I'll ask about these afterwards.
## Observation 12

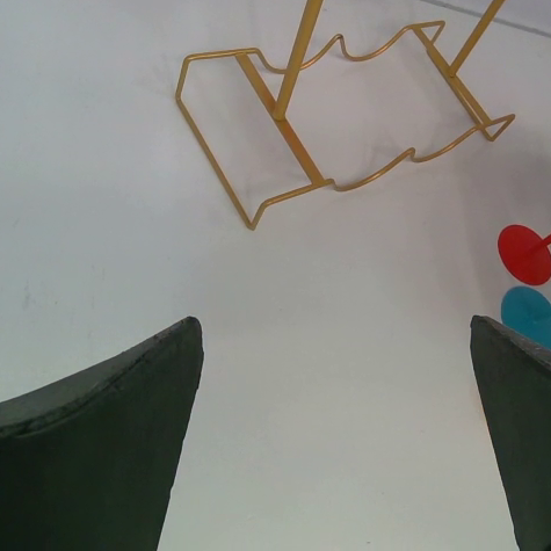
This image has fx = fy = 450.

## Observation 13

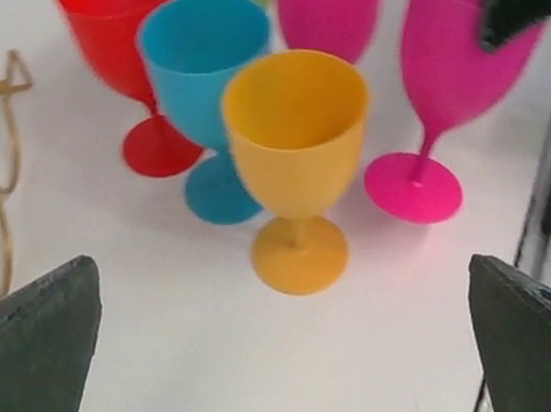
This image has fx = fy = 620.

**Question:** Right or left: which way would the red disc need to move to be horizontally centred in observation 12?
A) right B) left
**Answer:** B

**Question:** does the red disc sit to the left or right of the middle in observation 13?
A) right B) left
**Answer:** B

